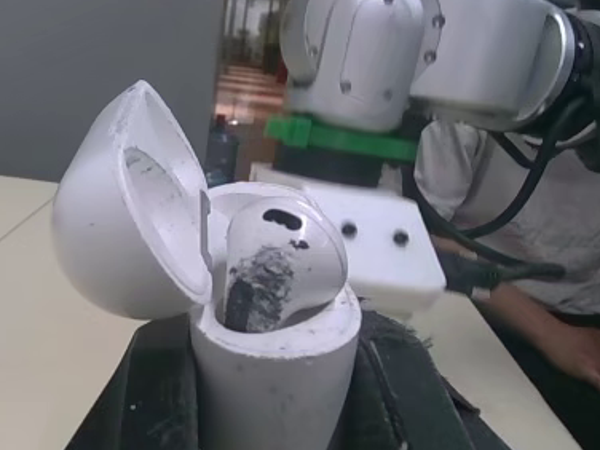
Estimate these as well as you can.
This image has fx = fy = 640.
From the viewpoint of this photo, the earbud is 2.9 inches away.
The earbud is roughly 0.5 inches across.
